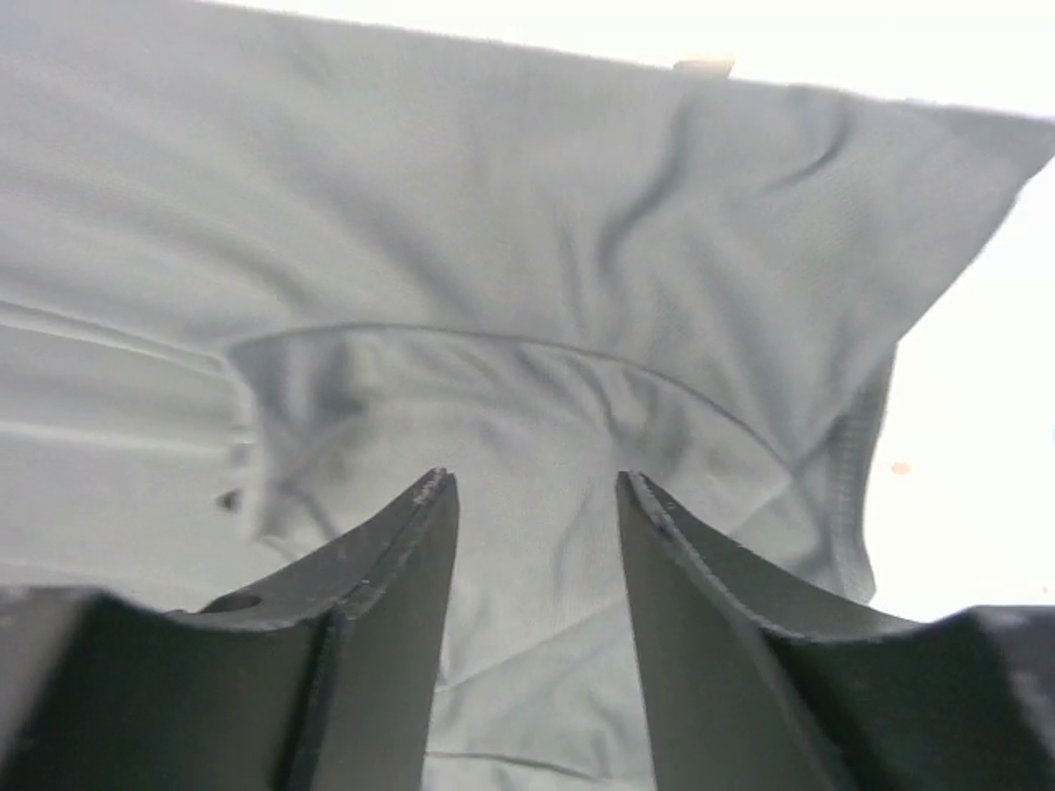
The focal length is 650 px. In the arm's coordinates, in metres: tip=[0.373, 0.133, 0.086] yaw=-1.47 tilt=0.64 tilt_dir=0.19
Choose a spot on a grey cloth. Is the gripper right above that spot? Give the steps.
Grey cloth: pixel (360, 259)
Where the gripper would land: (551, 406)
Error right in the image ≈ -0.062 m
Error up in the image ≈ 0.050 m
Image right, in the arm's axes = (cos(yaw), sin(yaw)) = (cos(-1.47), sin(-1.47)) = (0.101, -0.995)
Image up, in the arm's axes = (-sin(yaw), cos(yaw)) = (0.995, 0.101)
Move = error right · image right + error up · image up = -0.062 · (0.101, -0.995) + 0.050 · (0.995, 0.101) = (0.043, 0.067) m
New position = tip + move = (0.373, 0.133) + (0.043, 0.067) = (0.416, 0.200) m
Length of the move = √(0.043² + 0.067²) = 0.080 m
Lined up (within 0.02 m)? 0.080 ≥ 0.02, so no
